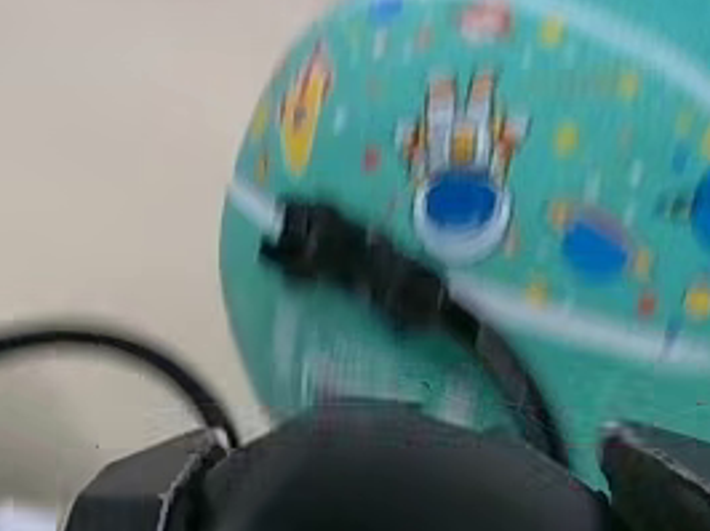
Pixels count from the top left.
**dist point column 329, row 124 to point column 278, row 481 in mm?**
186mm

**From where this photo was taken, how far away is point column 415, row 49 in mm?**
254mm

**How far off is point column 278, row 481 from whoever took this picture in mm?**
76mm

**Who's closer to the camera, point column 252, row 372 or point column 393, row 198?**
point column 393, row 198

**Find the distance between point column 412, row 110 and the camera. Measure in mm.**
246mm

